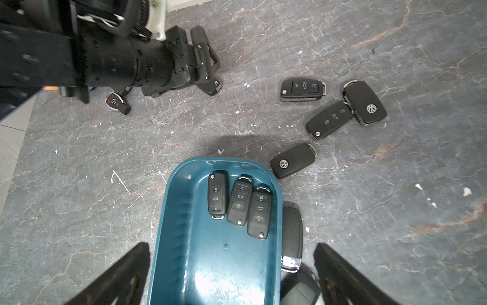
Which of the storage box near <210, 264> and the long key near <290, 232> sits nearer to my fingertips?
The long key

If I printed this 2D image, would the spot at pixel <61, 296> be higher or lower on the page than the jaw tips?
Lower

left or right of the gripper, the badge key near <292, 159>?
Right

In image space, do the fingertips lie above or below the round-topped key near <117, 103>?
Below

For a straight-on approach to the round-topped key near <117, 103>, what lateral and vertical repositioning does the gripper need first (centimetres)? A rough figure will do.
Left by 26 cm; up by 1 cm

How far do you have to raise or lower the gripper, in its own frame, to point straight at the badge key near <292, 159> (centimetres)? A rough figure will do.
Down by 4 cm

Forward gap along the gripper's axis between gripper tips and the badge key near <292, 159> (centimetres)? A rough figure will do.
17 cm

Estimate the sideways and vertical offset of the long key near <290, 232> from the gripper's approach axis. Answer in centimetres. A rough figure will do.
Right by 8 cm; down by 11 cm

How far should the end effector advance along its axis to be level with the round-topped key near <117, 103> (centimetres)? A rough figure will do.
32 cm

